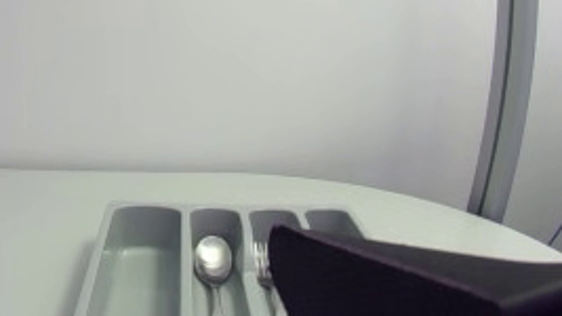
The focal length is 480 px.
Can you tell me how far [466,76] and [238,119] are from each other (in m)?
0.486

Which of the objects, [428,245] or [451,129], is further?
[451,129]

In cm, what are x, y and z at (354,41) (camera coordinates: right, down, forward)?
(13.8, -20.2, 83.7)

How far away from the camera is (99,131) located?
2.473 feet

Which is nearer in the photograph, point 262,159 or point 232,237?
point 232,237

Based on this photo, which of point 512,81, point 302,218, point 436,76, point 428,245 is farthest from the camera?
point 436,76

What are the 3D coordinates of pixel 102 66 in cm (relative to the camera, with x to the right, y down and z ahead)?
(-28.5, -14.8, 72.1)

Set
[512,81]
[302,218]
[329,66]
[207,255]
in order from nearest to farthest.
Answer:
[207,255], [302,218], [512,81], [329,66]

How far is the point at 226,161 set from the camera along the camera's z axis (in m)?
0.836

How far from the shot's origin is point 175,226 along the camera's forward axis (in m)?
0.520

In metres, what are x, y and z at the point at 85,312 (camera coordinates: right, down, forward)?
(-0.145, 0.124, 0.338)

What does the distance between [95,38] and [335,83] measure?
422mm

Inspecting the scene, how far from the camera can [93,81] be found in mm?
724

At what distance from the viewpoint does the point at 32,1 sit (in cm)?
65.3

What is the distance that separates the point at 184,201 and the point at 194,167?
0.144 m

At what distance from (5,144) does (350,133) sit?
61.9 centimetres

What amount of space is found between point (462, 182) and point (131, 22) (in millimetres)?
758

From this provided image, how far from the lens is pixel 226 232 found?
0.537 meters

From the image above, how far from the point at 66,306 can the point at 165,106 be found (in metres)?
0.432

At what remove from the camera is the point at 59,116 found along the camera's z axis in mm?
725

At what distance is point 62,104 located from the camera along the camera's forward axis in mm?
720

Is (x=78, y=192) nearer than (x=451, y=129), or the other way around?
(x=78, y=192)

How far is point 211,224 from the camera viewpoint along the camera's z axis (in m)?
0.535
